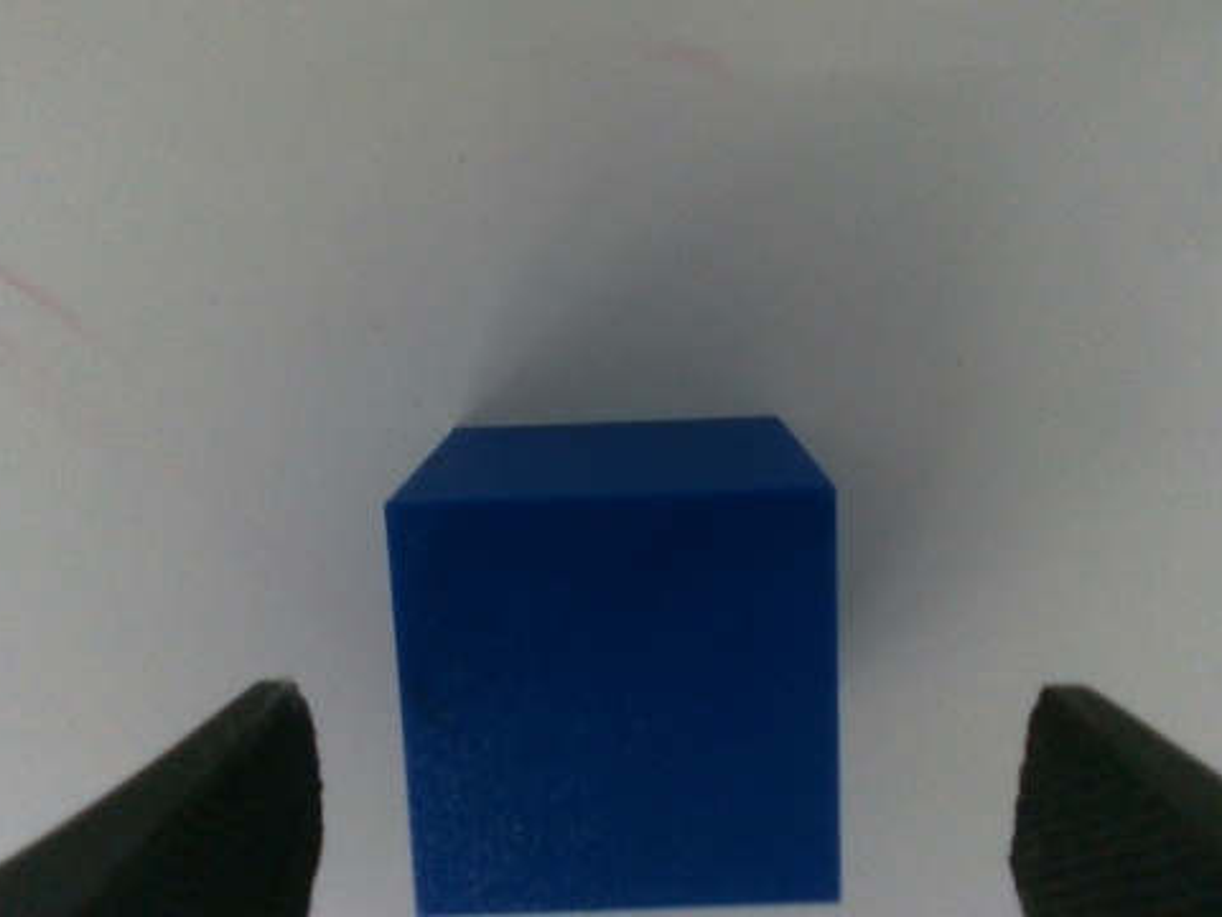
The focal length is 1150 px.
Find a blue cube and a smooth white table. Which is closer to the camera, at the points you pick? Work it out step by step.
Blue cube: at (612, 666), depth ≈ 13.5 cm
Smooth white table: at (105, 306), depth ≈ 17.5 cm
Comparison: 13.5 < 17.5
Closer to the camera: blue cube
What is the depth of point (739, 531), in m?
0.131
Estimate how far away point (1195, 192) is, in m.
0.171
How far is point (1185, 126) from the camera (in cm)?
16.9
